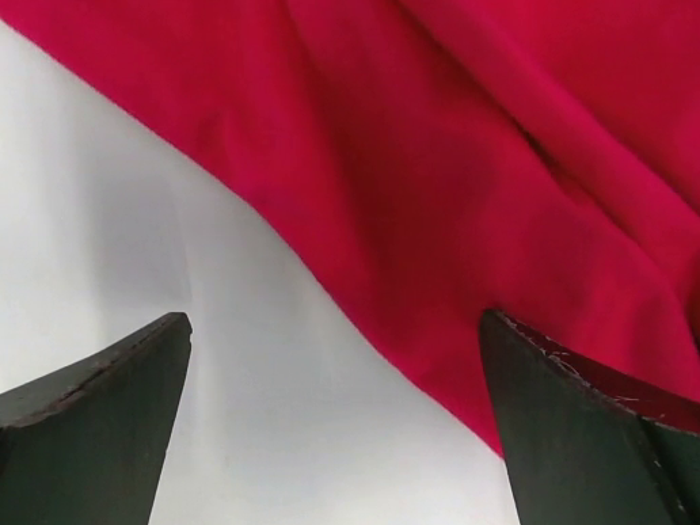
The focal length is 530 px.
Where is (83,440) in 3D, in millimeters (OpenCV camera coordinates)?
(-45, 30, 88)

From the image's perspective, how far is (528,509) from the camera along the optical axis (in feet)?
0.37

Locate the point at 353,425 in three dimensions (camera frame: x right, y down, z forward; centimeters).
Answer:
(0.1, 5.0, 16.2)

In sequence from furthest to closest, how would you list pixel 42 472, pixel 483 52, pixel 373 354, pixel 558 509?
pixel 373 354
pixel 483 52
pixel 558 509
pixel 42 472

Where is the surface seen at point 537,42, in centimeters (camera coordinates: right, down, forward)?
(4.8, -5.6, 13.4)

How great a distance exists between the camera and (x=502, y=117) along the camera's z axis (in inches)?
5.07

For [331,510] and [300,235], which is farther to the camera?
[331,510]

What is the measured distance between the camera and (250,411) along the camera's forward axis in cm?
16.1

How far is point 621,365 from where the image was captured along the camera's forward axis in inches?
5.27

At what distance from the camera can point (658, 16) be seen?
0.433 ft

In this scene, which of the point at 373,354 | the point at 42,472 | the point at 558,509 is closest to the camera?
the point at 42,472

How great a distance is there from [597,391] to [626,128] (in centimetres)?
7.5

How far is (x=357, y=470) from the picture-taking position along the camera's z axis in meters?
0.16

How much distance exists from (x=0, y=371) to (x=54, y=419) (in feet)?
0.33

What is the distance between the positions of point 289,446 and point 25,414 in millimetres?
96

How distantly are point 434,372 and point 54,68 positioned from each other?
13.8 cm

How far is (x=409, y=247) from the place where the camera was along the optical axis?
0.14 m

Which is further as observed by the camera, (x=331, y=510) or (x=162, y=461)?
(x=331, y=510)

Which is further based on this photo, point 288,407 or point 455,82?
point 288,407

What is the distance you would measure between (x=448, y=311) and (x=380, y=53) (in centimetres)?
7.0

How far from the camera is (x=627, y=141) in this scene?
0.13 meters

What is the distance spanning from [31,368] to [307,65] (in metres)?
0.12

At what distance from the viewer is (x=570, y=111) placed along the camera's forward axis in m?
0.12
